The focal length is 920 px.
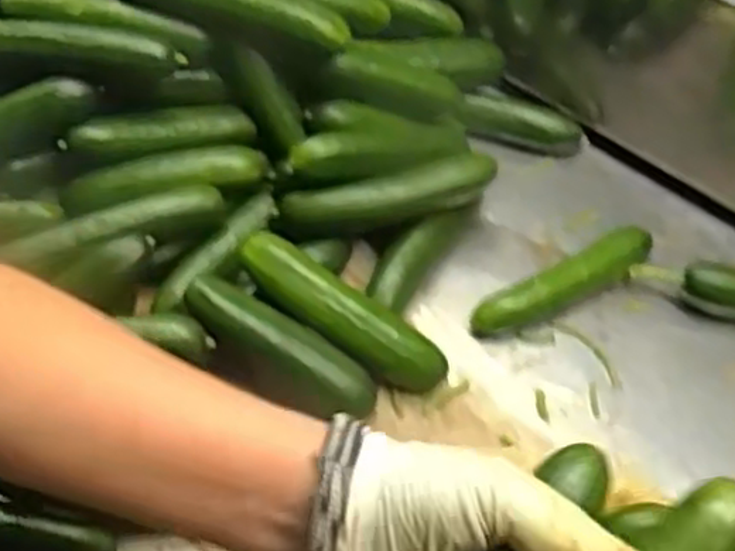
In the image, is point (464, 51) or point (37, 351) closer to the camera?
point (37, 351)

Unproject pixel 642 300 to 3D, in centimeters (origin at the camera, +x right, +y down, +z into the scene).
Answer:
(17.1, 1.5, 59.5)

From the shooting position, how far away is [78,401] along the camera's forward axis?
34.0 centimetres

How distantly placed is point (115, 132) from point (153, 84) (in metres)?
0.038

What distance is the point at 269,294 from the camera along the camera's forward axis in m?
0.521

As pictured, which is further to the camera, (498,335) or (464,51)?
(464,51)

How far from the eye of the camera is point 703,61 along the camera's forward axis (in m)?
0.722

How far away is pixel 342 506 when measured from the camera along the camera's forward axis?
328 millimetres

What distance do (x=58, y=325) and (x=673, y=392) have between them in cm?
37.4

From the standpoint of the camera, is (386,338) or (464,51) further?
(464,51)

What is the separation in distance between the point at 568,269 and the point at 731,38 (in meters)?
0.286

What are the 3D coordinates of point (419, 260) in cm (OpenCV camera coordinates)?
(3.2, -0.9, 57.9)

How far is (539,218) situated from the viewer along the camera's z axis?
63.0 cm

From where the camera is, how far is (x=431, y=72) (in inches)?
24.91

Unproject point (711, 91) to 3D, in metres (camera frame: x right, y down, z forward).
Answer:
(0.252, -0.136, 0.703)

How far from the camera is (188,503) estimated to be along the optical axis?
34.5cm

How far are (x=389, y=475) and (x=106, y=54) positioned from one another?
328mm

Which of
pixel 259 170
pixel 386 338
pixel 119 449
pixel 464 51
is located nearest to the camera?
pixel 119 449

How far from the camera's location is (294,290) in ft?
1.699

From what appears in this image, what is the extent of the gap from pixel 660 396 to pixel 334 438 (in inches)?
11.60

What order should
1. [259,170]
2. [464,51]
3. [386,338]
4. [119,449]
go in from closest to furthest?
[119,449] → [386,338] → [259,170] → [464,51]

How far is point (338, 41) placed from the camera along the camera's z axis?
555 mm

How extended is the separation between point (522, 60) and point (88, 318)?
1.425 feet
